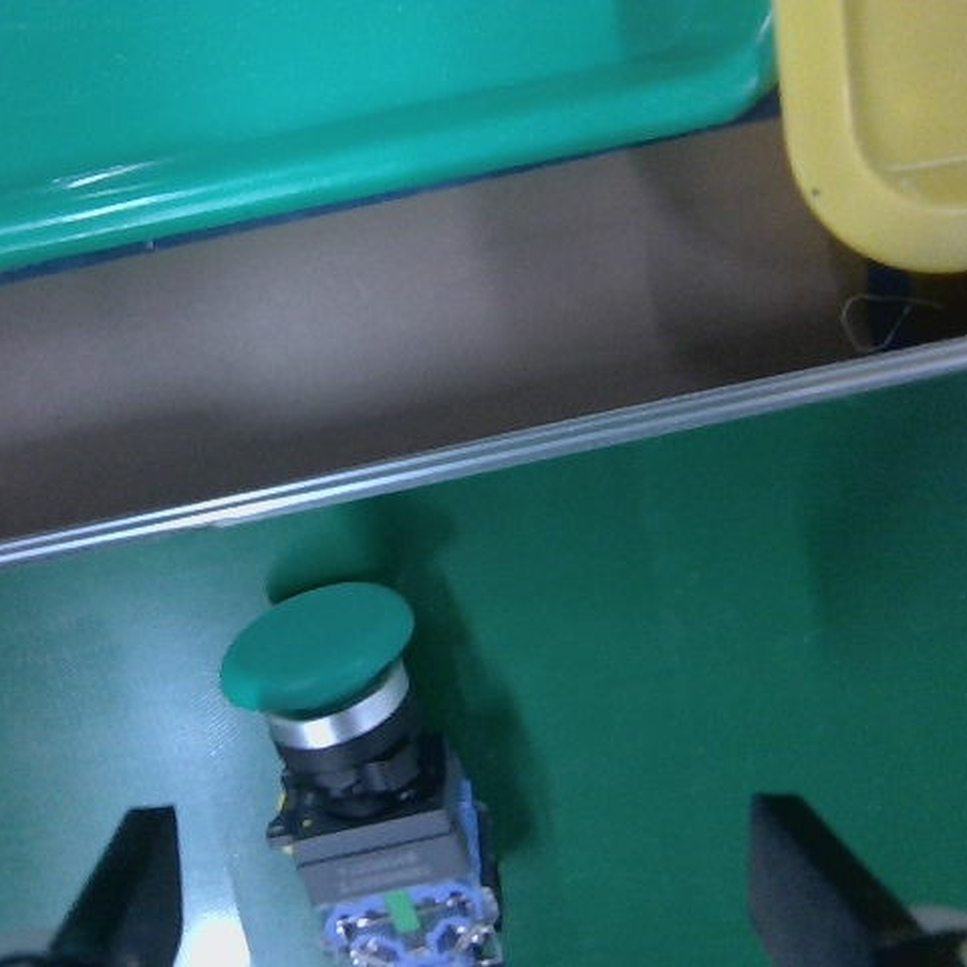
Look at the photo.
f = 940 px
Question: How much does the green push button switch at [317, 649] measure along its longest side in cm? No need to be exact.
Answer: Roughly 4 centimetres.

